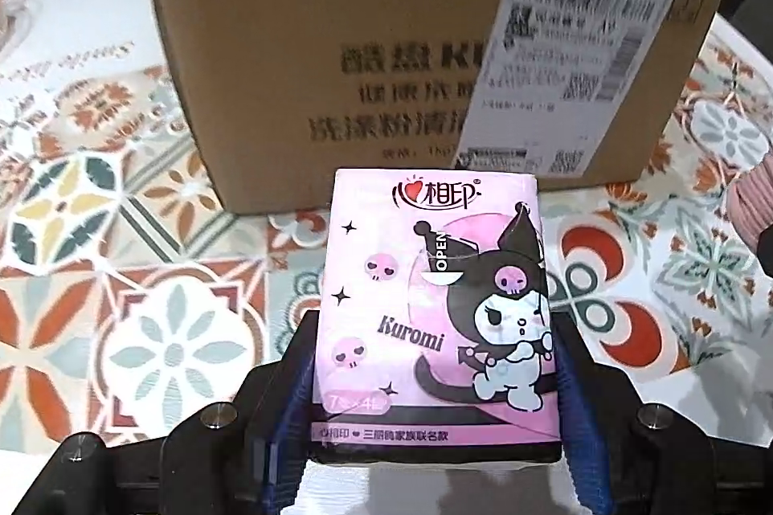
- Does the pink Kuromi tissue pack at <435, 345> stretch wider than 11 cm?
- No
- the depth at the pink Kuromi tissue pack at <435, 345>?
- 94 mm
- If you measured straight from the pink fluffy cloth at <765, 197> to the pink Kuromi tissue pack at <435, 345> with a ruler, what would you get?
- 124 mm
